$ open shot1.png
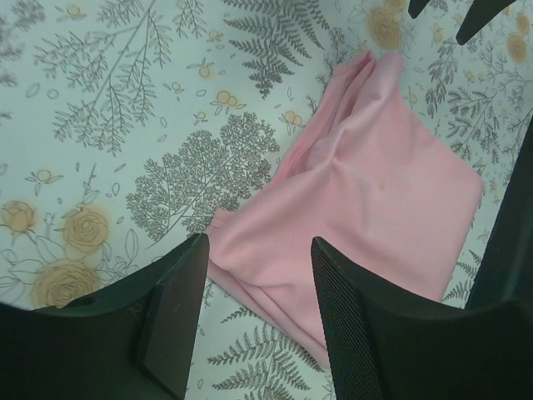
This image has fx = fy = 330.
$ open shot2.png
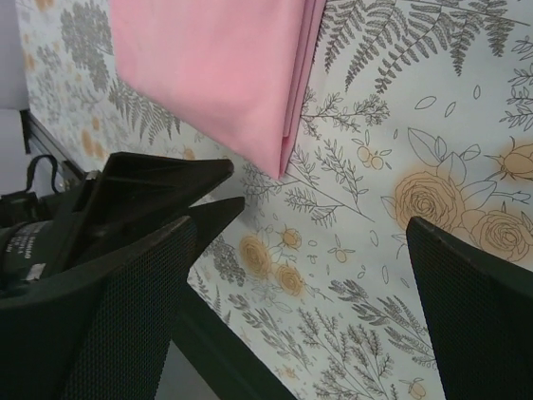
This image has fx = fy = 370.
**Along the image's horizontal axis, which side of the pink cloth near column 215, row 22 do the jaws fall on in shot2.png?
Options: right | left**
right

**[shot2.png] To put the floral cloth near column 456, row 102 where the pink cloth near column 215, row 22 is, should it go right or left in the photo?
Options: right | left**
left

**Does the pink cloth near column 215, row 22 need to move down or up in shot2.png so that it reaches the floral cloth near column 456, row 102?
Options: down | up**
down

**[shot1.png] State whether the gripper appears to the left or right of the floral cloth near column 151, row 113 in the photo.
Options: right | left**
right

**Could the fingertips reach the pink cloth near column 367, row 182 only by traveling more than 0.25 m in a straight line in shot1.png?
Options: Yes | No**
No

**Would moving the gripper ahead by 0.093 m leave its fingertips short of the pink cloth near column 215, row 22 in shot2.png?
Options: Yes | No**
Yes

